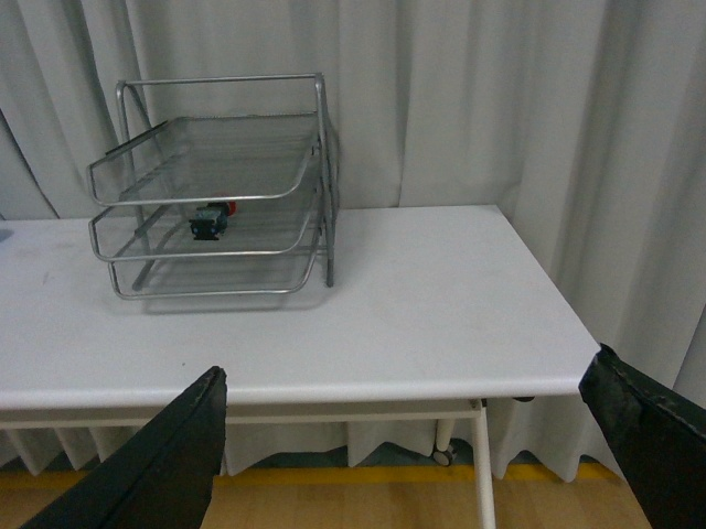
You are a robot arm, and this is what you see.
What's the depth to the surface at x=610, y=299?
Answer:
80.7 centimeters
how far is the surface at x=578, y=270 from the surface at x=285, y=366 in real life
Answer:
62.7 centimeters
Any idea how far the surface at x=273, y=395 is from the surface at x=456, y=351?
Answer:
20.9 centimeters
How far off is the surface at x=273, y=395 from whoever took this picture?
Answer:
45.6 centimeters
